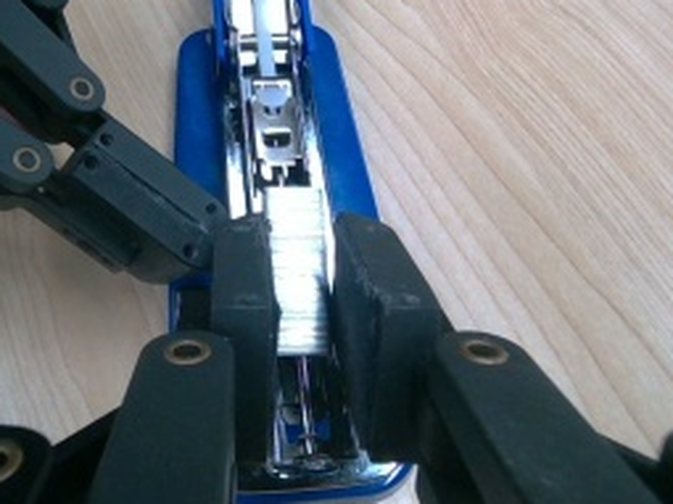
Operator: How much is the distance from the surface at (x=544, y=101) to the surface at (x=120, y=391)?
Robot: 0.154m
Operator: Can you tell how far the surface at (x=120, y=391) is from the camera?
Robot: 0.137m
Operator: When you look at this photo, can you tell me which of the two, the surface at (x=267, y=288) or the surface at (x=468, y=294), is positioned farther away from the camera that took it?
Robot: the surface at (x=468, y=294)
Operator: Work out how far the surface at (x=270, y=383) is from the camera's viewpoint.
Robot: 0.075m
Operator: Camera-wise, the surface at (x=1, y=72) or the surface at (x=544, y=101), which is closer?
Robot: the surface at (x=1, y=72)
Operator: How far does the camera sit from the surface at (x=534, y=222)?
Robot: 0.173m
